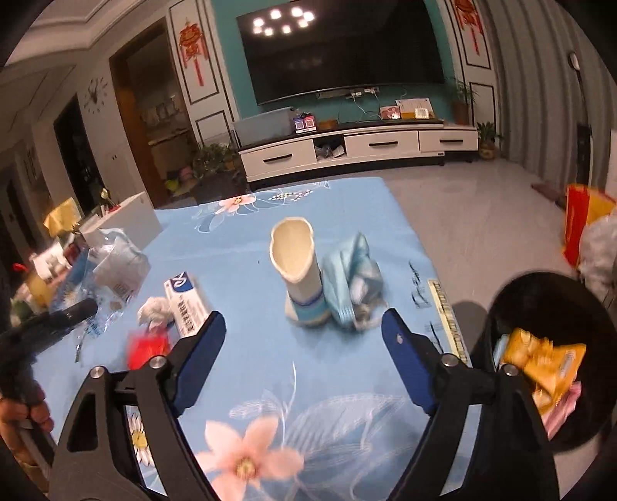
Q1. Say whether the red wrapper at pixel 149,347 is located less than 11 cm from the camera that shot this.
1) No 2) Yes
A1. 1

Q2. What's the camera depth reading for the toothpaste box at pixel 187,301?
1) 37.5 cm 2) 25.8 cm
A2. 2

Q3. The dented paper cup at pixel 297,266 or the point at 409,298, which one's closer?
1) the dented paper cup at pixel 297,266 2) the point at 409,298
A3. 1

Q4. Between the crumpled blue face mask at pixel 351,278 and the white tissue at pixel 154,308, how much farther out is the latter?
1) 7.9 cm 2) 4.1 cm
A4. 2

